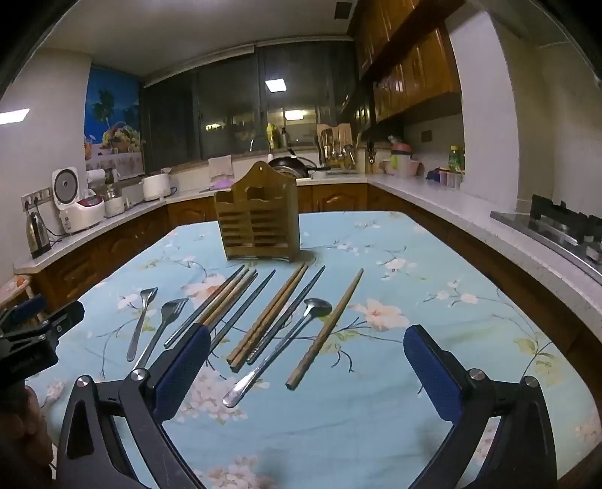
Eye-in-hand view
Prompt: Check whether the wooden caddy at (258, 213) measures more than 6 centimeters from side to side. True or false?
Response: True

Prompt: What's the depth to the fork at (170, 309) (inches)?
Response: Around 11.7 inches

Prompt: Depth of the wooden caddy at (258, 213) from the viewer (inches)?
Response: Around 15.1 inches

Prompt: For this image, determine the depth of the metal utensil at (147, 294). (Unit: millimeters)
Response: Around 339 millimeters

